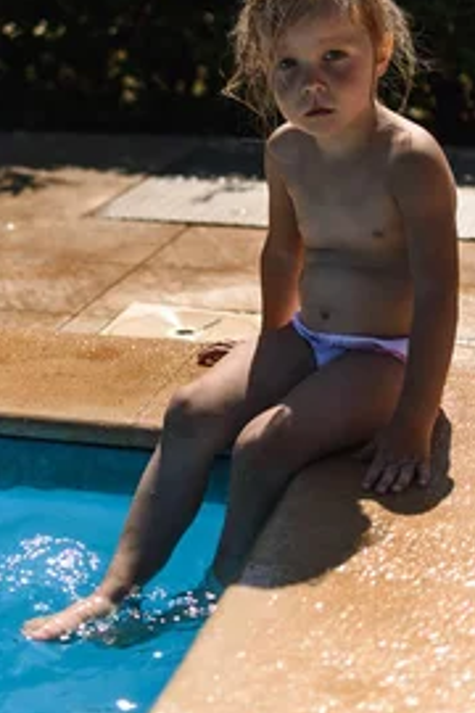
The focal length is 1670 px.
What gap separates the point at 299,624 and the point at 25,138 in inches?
200

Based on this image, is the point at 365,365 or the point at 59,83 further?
the point at 59,83

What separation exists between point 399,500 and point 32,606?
0.78m

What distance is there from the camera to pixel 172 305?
476 centimetres

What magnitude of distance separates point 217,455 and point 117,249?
214 cm

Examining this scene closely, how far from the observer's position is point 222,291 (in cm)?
491

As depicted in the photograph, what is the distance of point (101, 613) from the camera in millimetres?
3098

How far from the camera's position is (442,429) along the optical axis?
135 inches

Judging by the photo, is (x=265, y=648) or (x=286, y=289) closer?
(x=265, y=648)

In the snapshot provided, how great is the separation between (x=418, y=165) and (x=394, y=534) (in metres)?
0.71

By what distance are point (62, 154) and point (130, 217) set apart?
4.22 feet

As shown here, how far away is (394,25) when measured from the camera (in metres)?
3.21

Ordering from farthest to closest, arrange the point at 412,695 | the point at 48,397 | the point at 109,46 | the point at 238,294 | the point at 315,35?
1. the point at 109,46
2. the point at 238,294
3. the point at 48,397
4. the point at 315,35
5. the point at 412,695

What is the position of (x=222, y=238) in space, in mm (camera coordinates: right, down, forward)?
(-48, -392, 5558)

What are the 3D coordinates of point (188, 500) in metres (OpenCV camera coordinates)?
(-0.09, 0.28, 3.23)

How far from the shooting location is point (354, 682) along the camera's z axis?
245 centimetres

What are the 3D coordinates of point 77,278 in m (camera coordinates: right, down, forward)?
(-0.49, -0.24, 5.08)

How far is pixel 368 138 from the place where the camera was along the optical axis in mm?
3247

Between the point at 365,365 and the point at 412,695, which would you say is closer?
the point at 412,695

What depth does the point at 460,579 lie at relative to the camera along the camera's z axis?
109 inches

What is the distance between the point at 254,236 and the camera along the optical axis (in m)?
5.58

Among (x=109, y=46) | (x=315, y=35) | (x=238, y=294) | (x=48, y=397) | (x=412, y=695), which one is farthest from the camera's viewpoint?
(x=109, y=46)

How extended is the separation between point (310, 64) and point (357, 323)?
1.79 feet
